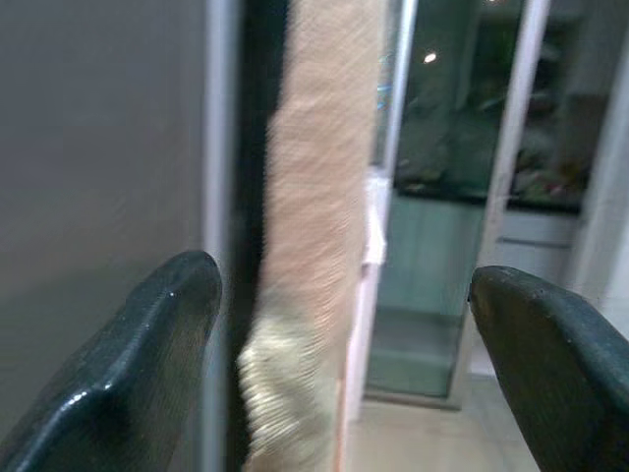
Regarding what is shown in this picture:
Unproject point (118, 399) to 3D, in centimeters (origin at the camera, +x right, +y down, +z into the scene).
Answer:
(-2.9, 2.4, 5.8)

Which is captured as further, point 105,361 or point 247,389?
point 247,389

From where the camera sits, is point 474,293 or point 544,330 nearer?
point 544,330

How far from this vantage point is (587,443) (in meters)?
0.061

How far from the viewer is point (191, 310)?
0.081m

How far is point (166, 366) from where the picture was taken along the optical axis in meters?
0.070

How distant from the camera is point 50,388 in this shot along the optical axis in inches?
2.33

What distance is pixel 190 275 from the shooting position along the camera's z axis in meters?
0.082

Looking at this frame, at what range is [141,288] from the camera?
3.05 inches

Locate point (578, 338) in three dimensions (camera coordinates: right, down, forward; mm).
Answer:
(42, 16, 64)

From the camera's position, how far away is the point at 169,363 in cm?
7.1

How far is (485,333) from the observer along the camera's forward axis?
97 mm

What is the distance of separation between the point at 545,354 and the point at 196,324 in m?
0.068

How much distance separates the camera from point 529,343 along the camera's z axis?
0.076 meters

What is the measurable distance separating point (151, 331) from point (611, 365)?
7.1 cm

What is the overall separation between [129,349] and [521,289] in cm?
7.2

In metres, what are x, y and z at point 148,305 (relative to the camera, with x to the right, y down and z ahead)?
(-0.029, 0.012, 0.069)

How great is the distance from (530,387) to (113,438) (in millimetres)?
73

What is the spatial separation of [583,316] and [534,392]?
0.018m

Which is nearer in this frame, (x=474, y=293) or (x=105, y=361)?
(x=105, y=361)

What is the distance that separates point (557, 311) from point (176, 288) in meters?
0.069
